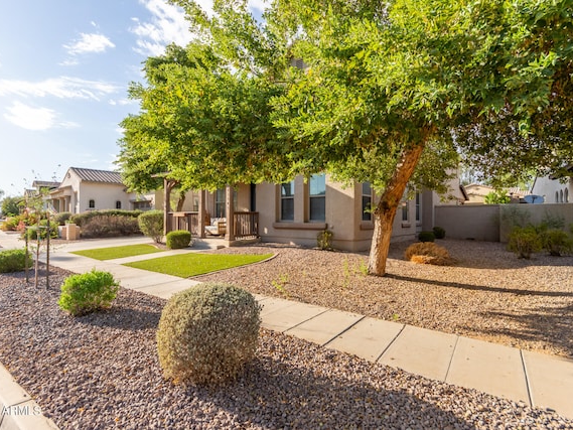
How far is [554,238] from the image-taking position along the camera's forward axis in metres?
10.2

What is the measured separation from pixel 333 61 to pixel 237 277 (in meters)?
5.05

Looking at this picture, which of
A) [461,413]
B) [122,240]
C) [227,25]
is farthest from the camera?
[122,240]

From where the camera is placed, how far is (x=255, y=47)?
6071 millimetres

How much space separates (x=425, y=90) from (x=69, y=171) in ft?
122

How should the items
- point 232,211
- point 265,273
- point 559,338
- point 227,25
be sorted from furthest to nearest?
1. point 232,211
2. point 265,273
3. point 227,25
4. point 559,338

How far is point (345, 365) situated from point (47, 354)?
10.8 ft

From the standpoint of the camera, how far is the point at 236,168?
5.84 metres

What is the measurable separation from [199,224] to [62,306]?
386 inches

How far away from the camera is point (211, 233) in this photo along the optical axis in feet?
49.0

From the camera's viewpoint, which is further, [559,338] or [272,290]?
[272,290]

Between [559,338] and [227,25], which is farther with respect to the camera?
[227,25]

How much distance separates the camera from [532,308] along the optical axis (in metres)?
5.01

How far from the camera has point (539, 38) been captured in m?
2.96

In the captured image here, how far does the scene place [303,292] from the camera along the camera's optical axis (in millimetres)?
5966

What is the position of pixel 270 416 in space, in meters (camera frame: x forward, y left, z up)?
(2.30, 0.12, -1.56)

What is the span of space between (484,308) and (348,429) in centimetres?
412

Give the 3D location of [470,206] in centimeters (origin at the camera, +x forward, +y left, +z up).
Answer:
(1727, -1088, 47)

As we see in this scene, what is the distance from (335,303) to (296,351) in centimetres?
205

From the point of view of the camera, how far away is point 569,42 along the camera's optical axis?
9.23 ft

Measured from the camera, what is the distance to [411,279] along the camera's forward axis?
23.2 ft

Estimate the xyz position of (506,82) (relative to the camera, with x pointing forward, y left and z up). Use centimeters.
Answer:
(263, -198, 119)

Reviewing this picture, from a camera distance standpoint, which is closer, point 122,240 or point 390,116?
point 390,116
